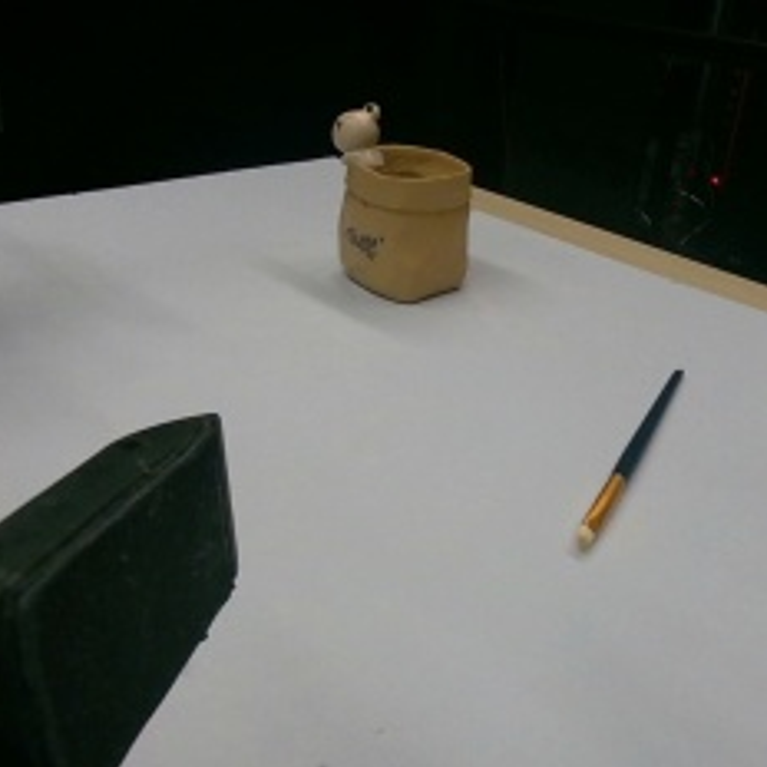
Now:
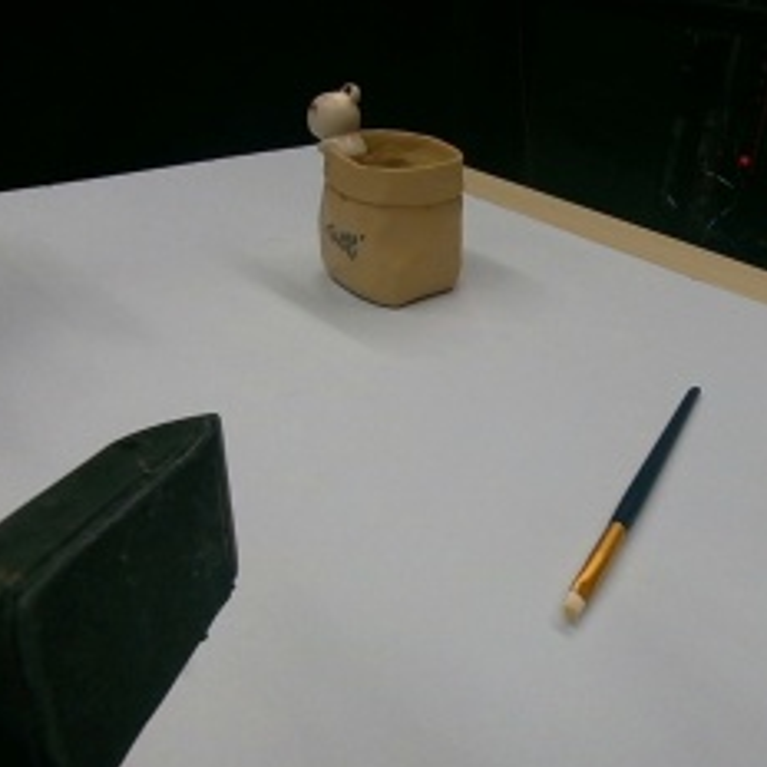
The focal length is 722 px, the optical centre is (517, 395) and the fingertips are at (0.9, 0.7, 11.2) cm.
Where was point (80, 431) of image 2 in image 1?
[135, 408]
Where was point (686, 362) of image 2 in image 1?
[672, 353]
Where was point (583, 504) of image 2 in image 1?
[585, 458]
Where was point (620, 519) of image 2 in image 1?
[620, 471]
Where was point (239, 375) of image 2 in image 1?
[274, 360]
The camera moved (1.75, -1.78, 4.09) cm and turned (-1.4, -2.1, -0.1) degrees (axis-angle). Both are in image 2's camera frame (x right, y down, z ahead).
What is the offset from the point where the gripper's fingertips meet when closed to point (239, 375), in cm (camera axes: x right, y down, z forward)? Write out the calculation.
Same point in image 1: (274, 360)
Lens distortion: small
With the camera's turn undone = (274, 360) rotated by (1.4, 2.1, 0.1) degrees = (303, 342)
Shift in x = 303 - 239 = 64 px
Pixels from centre = 303 - 517 = -214 px
Depth = (focal length * move right - pixels from centre * move ahead) / shift = (722 * 1.75 - (-214) * 4.09) / 64 = (1263.5 - (-875.26)) / 64 = 2138.76 / 64 = 33.4 cm
Right of the camera = (x - centre x) * depth / focal length = (239 - 517) * 33.4 / 722 = -12.9 cm
Down from the camera = (y - centre y) * depth / focal length = (375 - 395) * 33.4 / 722 = -0.9 cm
Offset = (right, down, depth) - fingertips = (-12.9, -0.9, 33.4) - (0.9, 0.7, 11.2) = (-13.8, -1.6, 22.2) cm
Between the fingers? no
